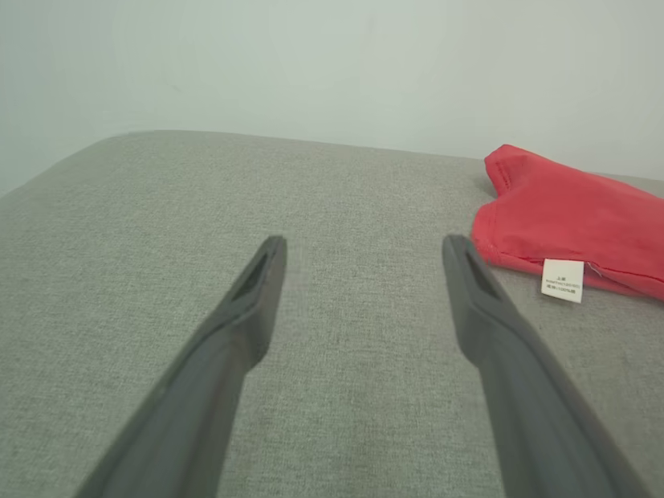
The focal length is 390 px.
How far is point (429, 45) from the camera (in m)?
0.588
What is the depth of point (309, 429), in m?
0.188
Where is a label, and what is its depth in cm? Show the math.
Pixel: (561, 271)
Opposite edges: (542, 279), (582, 282)
Apparent size = √((582 - 542)² + (282 - 279)²) = 40 px
Actual size ≈ 2.7 cm
Depth = focal length · actual size / apparent size = 390 · 2.7 / 40 = 26.3 cm
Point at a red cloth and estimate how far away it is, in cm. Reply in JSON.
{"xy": [661, 249], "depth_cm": 26.9}
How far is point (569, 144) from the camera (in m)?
0.660
